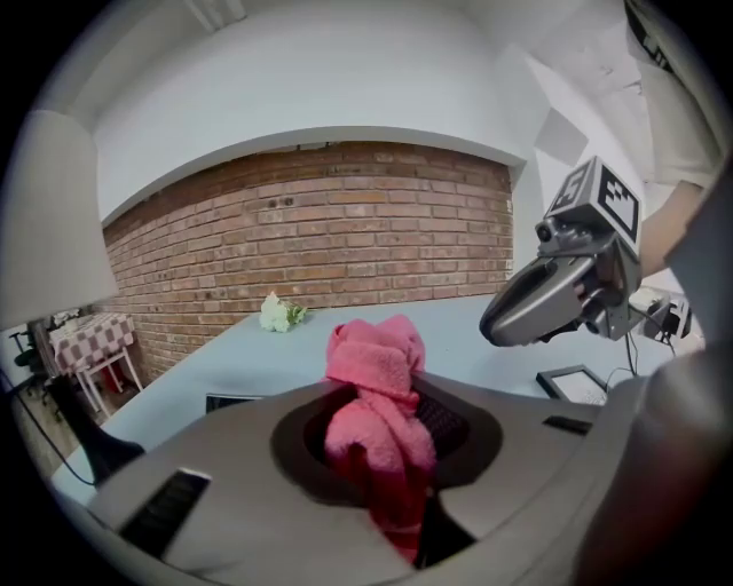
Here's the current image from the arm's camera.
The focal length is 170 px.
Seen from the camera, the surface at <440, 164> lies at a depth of 24.7 inches.
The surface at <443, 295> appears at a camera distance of 28.8 inches.
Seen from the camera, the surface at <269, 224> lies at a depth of 23.8 inches.
